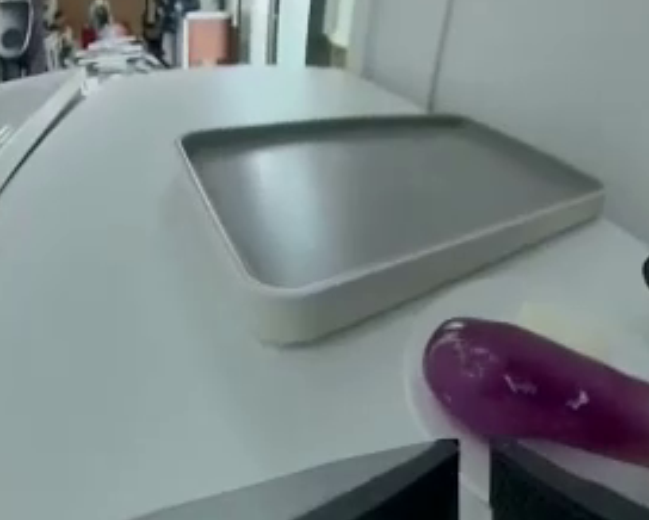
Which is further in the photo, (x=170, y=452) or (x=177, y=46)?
(x=177, y=46)

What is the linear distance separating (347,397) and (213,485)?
69 millimetres

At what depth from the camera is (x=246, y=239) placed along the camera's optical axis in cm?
24.6

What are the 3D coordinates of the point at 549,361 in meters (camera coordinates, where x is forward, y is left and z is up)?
(0.124, -0.090, -0.043)

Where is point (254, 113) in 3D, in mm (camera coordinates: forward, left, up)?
(543, 112, 215)

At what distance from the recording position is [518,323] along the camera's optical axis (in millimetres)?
202

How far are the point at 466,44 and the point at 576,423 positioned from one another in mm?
740

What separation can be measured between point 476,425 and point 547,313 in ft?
0.39

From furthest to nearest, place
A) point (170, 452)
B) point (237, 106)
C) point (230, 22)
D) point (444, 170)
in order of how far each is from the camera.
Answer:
1. point (230, 22)
2. point (237, 106)
3. point (444, 170)
4. point (170, 452)

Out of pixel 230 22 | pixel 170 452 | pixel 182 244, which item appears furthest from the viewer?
pixel 230 22

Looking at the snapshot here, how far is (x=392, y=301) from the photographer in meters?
0.20

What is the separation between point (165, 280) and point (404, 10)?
2.771 feet

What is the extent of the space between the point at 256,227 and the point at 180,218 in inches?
3.01

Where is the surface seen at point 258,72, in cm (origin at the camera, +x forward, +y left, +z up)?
(82.7, 17.1, 42.8)

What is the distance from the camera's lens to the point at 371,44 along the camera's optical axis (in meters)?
0.91

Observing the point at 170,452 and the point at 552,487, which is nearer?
the point at 552,487

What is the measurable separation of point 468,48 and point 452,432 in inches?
28.74

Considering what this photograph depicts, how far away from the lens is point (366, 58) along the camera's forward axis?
92.9cm

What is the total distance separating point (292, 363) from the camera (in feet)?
0.61

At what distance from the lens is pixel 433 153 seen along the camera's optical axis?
377 mm

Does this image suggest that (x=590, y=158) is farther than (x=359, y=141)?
Yes

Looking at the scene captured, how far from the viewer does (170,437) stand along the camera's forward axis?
155 millimetres

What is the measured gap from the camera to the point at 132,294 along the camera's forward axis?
22.7cm
